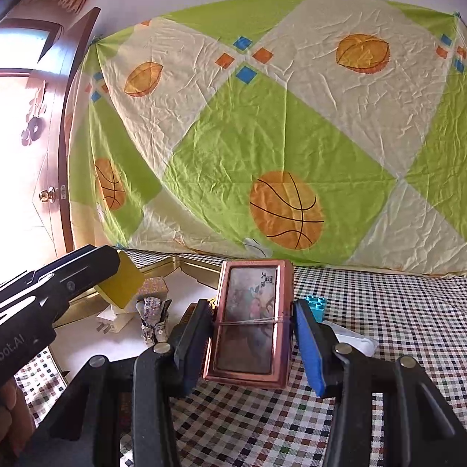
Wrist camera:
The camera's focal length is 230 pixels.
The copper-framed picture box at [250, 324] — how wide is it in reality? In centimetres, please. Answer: I'd say 3.9 cm.
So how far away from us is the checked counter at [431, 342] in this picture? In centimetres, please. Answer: The depth is 20.9 cm.
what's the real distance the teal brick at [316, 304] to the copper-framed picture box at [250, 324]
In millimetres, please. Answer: About 186 mm apart.
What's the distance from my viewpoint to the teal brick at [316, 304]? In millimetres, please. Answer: Around 271 mm.
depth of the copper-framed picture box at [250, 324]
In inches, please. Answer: It's 4.2 in away.
